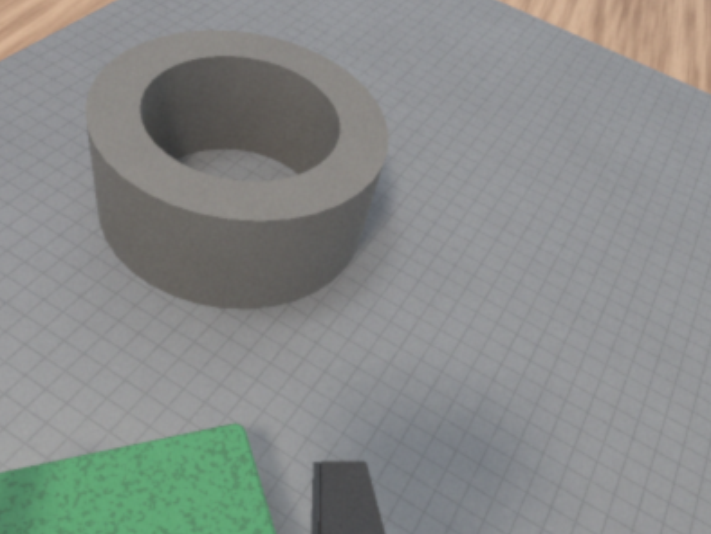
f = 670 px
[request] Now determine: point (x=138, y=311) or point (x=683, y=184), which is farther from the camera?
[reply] Point (x=683, y=184) is farther.
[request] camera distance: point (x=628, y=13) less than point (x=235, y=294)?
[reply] no
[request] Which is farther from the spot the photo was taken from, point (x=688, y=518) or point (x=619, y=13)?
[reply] Farther: point (x=619, y=13)
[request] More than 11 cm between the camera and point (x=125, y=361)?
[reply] yes
